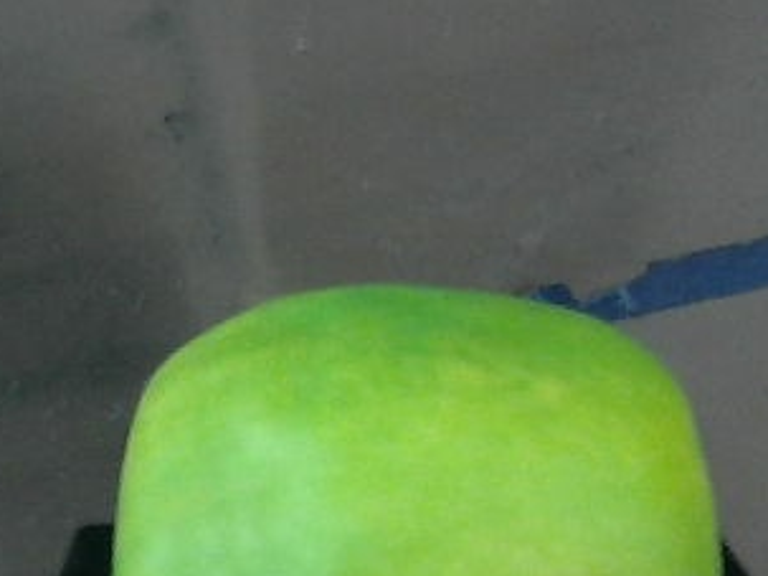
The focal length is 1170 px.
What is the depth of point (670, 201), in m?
0.227
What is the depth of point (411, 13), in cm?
21.8
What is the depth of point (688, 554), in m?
0.134
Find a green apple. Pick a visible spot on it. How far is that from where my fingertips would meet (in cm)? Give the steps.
Where the fingertips would meet: pixel (404, 563), depth ~ 16.0 cm
Green apple: pixel (416, 518), depth ~ 12.5 cm
Ahead = object depth - fingertip depth = 12.5 - 16.0 = -3.5 cm
Right of the fingertips ~ -0.1 cm
Down from the fingertips ~ -1.8 cm
Total distance = sqrt(ahead**2 + right**2 + down**2) = sqrt((-3.5)**2 + (-0.1)**2 + (-1.8)**2) = 3.9 cm
